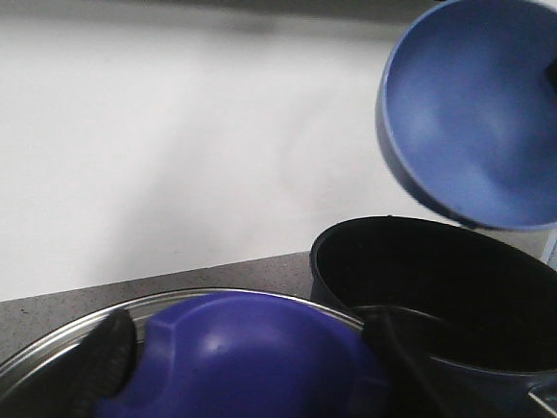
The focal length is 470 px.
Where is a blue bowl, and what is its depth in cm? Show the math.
Position in the image: (253, 377)
Opposite edges: (132, 377), (383, 377)
Apparent span = 383 - 132 = 251 px
Real span ≈ 4.8 cm
Depth = focal length · real span / apparent span = 470 · 4.8 / 251 = 9.0 cm
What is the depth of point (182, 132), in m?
0.466
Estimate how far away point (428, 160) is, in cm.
31.9
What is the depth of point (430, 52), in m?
0.314
